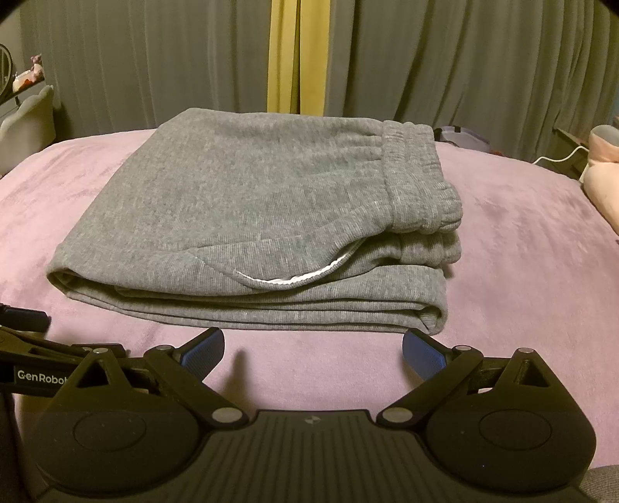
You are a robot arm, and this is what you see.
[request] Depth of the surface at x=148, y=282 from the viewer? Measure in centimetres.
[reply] It's about 16.4 centimetres away.
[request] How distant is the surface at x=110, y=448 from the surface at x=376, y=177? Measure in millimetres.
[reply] Approximately 208 millimetres.
